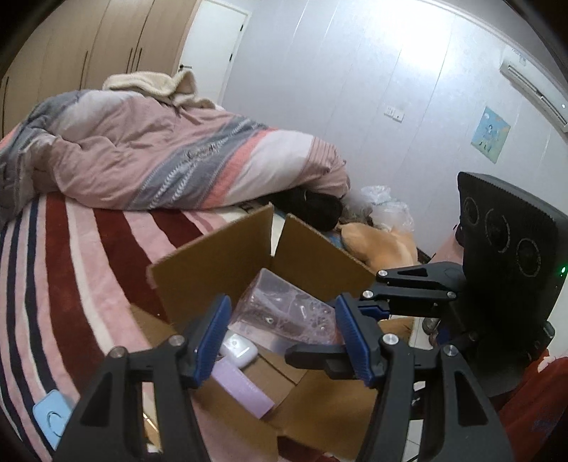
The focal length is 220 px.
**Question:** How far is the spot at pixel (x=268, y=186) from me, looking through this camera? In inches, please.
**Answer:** I'd estimate 20.7 inches.

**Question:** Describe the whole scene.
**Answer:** A black robotic gripper with blue-tipped fingers reaches over an open cardboard box that holds a clear plastic item, a small white rounded case and a flat lilac item. The box rests on a bed with striped bedding, and a rumpled blanket lies behind it. In the background are a pale wall, cupboard doors and a wall-mounted unit at the upper right.

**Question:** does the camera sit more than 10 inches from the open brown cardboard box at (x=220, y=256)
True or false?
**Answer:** false

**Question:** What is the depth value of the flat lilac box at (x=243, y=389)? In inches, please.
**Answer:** Its depth is about 8.0 inches.

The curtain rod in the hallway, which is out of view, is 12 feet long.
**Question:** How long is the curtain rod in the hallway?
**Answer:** The curtain rod in the hallway is 12 feet long.

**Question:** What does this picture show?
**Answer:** It shows a black gripper with blue fingertips working over an open cardboard box of small items on a striped bed.

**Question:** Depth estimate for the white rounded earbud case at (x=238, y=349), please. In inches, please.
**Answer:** Estimated at 9.8 inches.

